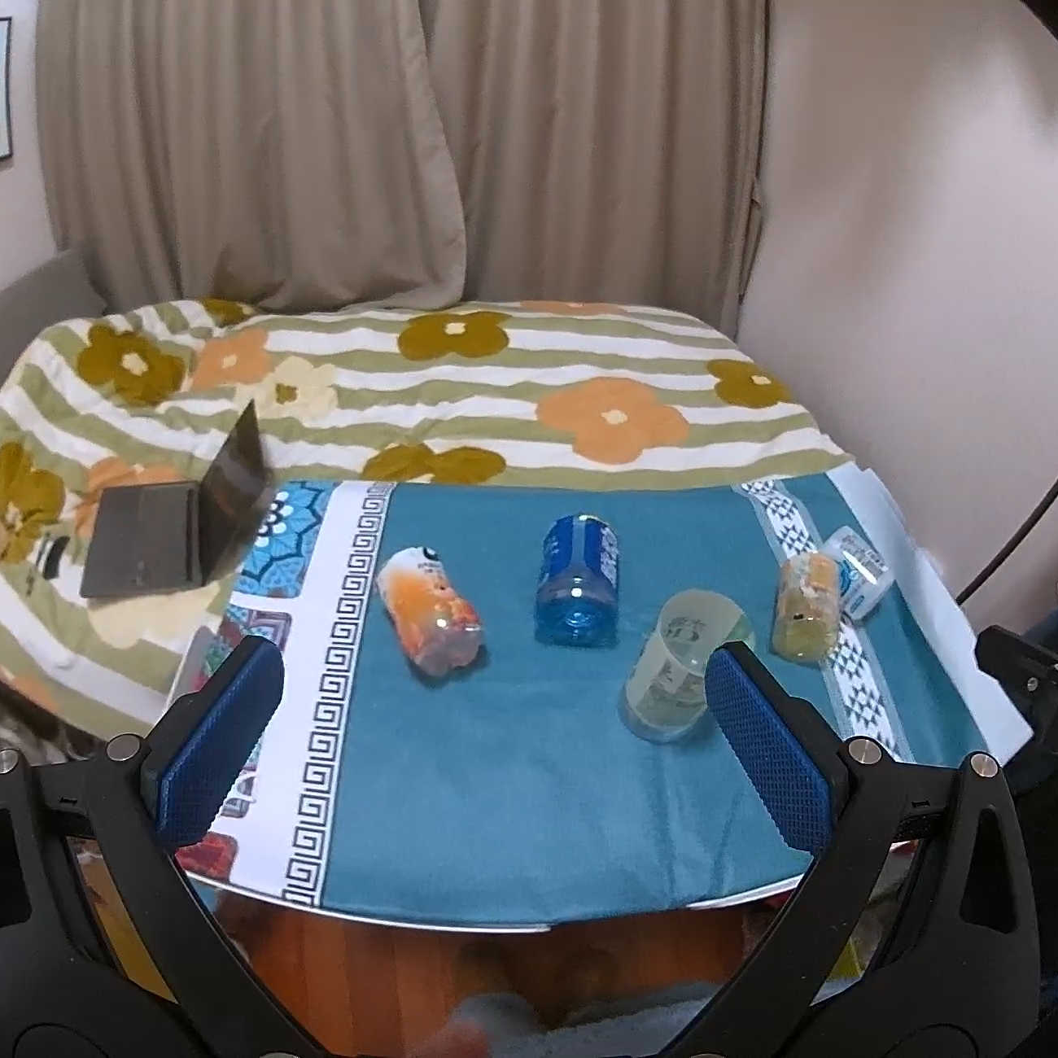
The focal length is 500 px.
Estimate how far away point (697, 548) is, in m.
0.461
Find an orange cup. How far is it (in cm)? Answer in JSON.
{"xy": [432, 609], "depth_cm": 34.0}
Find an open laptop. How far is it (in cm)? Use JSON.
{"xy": [183, 520], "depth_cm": 73.8}
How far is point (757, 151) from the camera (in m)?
1.091
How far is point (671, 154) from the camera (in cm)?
116.9
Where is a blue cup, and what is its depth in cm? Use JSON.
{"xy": [577, 582], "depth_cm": 35.7}
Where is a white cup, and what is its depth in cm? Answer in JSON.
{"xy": [859, 570], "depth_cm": 36.7}
